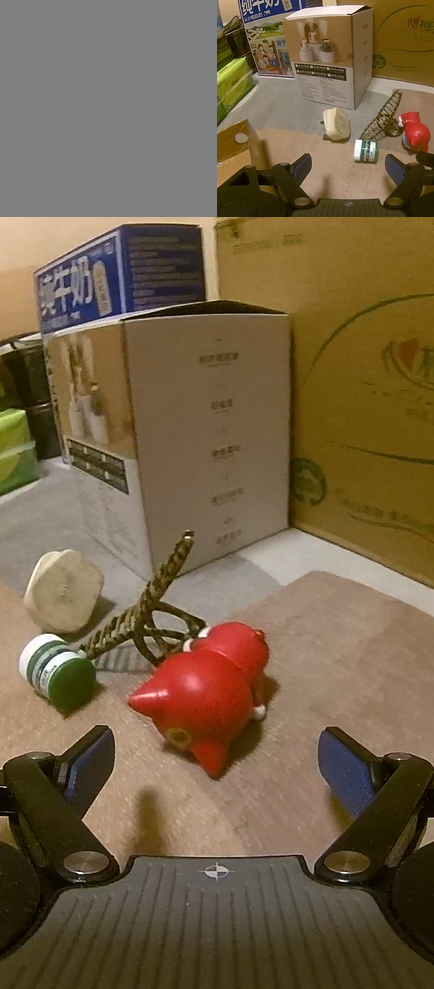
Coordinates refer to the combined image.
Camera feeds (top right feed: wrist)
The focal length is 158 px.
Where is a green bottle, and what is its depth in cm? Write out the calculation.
Location: (366, 150)
Edges: (354, 150), (378, 152)
Apparent size = √((378 - 354)² + (152 - 150)²) = 24 px
Physical size ≈ 3.4 cm
Distance from the camera = focal length · physical size / apparent size = 158 · 3.4 / 24 = 22.4 cm
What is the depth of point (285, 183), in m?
0.074
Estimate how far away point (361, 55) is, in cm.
26.8
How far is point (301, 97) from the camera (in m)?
0.344
